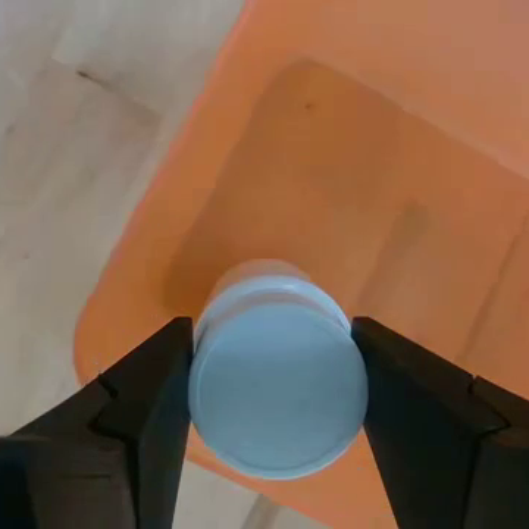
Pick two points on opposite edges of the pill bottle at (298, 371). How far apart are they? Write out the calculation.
Actual size: about 3.3 cm
Edges: (192, 362), (366, 378)
Size in pixels = sqrt((366 - 192)^2 + (378 - 362)^2) = 175 px
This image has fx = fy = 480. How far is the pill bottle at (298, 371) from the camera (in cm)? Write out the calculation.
Depth = focal length * actual size / size in pixels = 480 * 3.3 / 175 = 9.1 cm
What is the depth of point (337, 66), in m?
0.166
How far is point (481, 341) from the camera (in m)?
0.174
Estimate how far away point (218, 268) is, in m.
0.168
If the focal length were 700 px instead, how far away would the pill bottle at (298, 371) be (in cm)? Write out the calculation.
Depth = focal length * actual size / size in pixels = 700 * 3.3 / 175 = 13.2 cm
